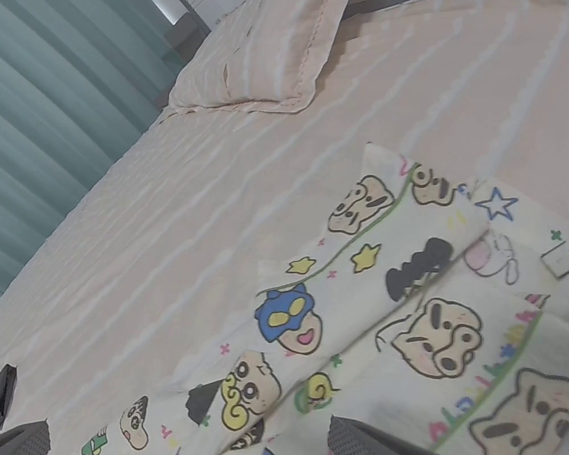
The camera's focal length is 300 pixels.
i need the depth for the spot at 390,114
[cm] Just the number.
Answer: 33.5
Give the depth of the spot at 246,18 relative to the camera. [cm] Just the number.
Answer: 67.6
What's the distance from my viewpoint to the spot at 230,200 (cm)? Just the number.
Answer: 37.3
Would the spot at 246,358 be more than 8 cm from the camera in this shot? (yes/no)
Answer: Yes.
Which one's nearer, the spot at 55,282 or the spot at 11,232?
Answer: spot at 55,282
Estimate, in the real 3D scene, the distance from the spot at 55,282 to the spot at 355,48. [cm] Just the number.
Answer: 80.9
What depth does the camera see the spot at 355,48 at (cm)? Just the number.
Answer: 51.9
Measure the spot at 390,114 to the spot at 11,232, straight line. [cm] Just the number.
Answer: 166.3
